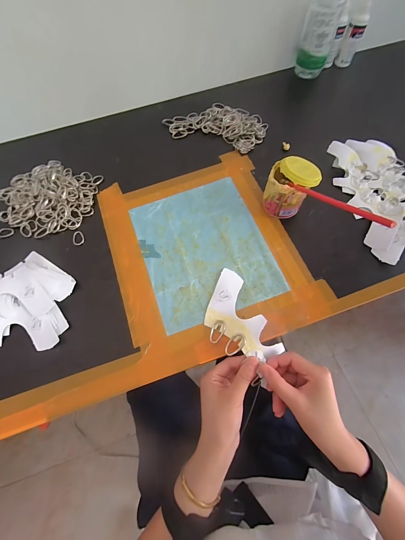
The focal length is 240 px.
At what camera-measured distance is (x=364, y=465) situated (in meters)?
0.26

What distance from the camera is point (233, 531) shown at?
11.09 inches

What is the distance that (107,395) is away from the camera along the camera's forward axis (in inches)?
12.70

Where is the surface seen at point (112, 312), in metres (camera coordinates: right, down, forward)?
(-0.140, 0.066, 0.367)

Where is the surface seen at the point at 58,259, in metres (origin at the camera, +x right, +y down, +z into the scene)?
(-0.249, -0.018, 0.407)

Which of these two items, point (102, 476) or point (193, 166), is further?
point (102, 476)

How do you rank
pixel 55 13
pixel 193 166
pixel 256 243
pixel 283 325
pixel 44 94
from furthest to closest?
1. pixel 44 94
2. pixel 55 13
3. pixel 193 166
4. pixel 256 243
5. pixel 283 325

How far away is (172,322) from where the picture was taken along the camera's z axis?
1.164 ft

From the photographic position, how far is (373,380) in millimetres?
935

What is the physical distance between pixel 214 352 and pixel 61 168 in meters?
0.47

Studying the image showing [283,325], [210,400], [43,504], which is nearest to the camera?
[210,400]

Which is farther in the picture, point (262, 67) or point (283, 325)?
point (262, 67)

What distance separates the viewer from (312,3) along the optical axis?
485 millimetres

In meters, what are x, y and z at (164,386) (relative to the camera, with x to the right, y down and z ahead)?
(-0.080, 0.244, 0.491)

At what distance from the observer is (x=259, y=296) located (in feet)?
1.20

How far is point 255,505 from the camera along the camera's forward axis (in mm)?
333

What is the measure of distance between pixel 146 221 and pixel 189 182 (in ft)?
0.40

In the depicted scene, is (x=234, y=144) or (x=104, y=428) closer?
(x=234, y=144)

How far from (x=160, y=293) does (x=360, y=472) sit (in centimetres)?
32.8

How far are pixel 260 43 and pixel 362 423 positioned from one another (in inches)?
48.18

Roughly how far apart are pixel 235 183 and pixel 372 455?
17.62 inches

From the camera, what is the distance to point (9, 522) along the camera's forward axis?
0.79 m

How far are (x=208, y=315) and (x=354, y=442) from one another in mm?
229
